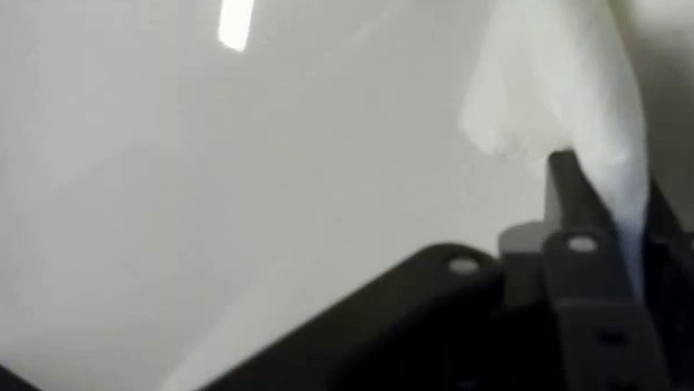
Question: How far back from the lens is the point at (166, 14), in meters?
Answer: about 0.219 m

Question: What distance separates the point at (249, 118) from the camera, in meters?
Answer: about 0.224 m

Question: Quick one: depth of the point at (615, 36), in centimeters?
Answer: about 15.3 cm

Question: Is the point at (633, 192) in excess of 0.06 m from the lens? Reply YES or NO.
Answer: YES

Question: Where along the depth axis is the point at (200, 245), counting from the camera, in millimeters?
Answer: about 262 mm

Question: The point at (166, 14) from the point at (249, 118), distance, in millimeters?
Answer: about 34 mm

